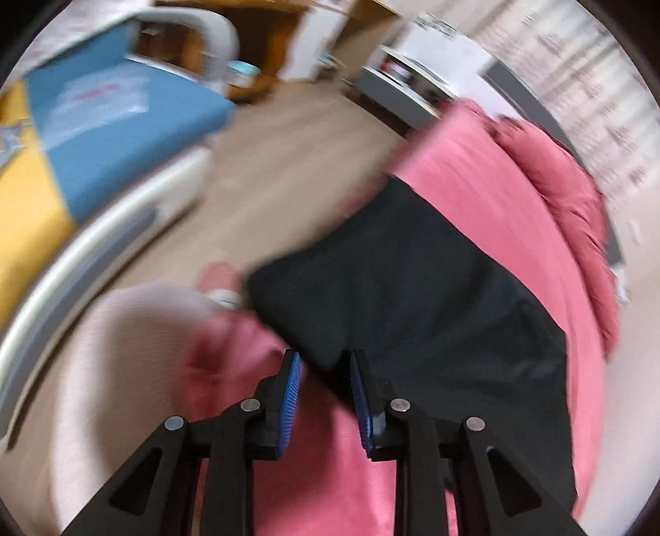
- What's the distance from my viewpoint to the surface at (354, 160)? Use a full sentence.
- The camera sees the surface at (354, 160) at a depth of 104.4 cm.
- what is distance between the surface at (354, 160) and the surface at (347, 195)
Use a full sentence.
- The vector from the surface at (354, 160) to the surface at (347, 195) has a length of 25.4 cm.
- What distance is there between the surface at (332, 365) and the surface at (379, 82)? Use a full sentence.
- The surface at (332, 365) and the surface at (379, 82) sit about 164.7 cm from each other.
